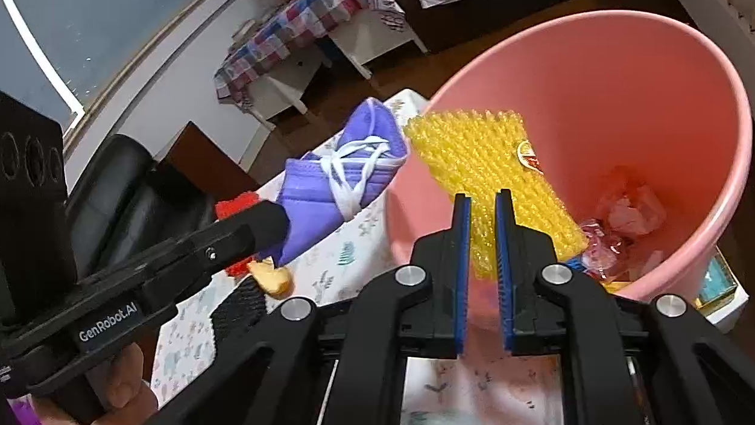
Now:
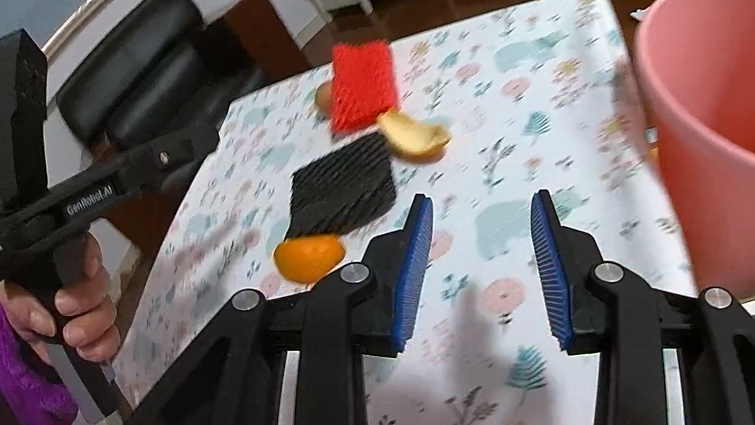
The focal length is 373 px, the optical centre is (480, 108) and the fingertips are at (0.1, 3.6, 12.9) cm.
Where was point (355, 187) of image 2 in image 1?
[244, 325]
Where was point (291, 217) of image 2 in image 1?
[216, 351]
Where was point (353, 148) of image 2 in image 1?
[238, 294]
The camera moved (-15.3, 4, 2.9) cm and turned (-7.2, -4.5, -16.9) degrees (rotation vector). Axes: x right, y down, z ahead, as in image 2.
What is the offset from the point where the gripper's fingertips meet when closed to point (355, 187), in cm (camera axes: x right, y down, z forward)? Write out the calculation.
Match in image 1: (244, 325)
Lens distortion: too large to triangulate
Depth by eye ≈ 26.3 cm
Right of the camera ≈ -9.4 cm
Down from the camera ≈ 5.9 cm
From the fingertips = (right, down, depth) − fingertips = (-9.4, 5.9, 26.3) − (0.1, 3.6, 12.9) = (-9.5, 2.3, 13.4) cm
Would closing now pinch that exact spot? no
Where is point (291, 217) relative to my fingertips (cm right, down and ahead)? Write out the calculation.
Match in image 1: (216, 351)
Lens distortion: too large to triangulate
Depth by eye ≈ 25.9 cm
Right of the camera ≈ -15.0 cm
Down from the camera ≈ 8.7 cm
From the fingertips = (right, down, depth) − fingertips = (-15.0, 8.7, 25.9) − (0.1, 3.6, 12.9) = (-15.1, 5.1, 13.0) cm
Would closing now pinch that exact spot? no
